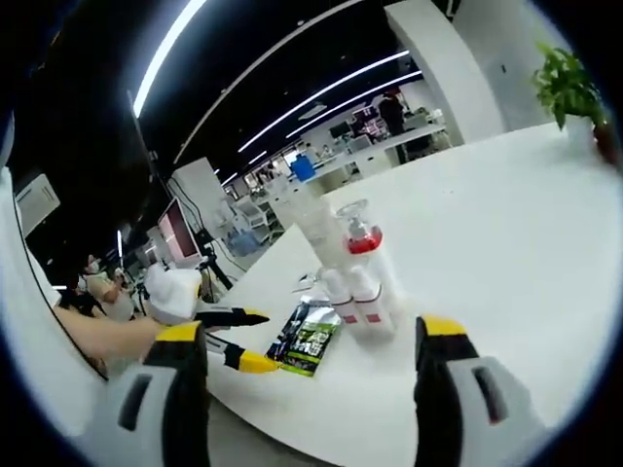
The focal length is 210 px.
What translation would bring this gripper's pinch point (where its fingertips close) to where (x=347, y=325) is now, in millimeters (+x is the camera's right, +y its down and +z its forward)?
(36, 63, 109)

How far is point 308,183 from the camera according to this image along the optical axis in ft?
9.311

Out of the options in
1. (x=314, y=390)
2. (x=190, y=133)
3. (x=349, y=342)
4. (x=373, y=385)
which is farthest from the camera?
(x=190, y=133)

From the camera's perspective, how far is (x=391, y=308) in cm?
22.3

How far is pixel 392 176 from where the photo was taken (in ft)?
2.886

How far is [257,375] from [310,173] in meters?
2.951

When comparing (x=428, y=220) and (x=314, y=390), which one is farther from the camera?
(x=428, y=220)

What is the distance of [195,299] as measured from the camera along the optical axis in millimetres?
224

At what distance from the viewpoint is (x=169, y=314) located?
197 millimetres

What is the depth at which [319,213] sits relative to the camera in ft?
0.777

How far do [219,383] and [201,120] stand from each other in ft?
12.756

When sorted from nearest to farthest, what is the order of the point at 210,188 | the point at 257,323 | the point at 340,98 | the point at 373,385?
1. the point at 373,385
2. the point at 257,323
3. the point at 210,188
4. the point at 340,98

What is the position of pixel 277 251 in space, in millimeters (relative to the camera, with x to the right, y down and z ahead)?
(-119, 72, 755)

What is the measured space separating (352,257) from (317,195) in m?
2.772

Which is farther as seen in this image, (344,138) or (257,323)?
(344,138)

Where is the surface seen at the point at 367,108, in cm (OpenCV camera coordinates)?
(135.5, -291.4, 403.4)

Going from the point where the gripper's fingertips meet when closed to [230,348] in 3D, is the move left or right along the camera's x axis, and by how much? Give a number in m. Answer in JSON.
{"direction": "left", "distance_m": 0.113}

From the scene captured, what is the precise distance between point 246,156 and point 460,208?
5.481 m

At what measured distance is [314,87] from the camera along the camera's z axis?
376.9 centimetres

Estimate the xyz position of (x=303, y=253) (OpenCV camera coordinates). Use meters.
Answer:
(-0.020, 0.064, 0.622)

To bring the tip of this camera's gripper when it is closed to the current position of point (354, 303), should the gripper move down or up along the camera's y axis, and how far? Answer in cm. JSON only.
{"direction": "down", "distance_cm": 2.3}

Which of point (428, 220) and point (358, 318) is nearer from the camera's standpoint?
point (358, 318)

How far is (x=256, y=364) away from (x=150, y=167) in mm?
555

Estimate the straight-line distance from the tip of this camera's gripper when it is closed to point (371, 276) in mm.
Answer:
91

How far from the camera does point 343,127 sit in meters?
4.698

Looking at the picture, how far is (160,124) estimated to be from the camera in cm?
225.9

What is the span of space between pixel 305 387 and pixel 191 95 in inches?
133.99
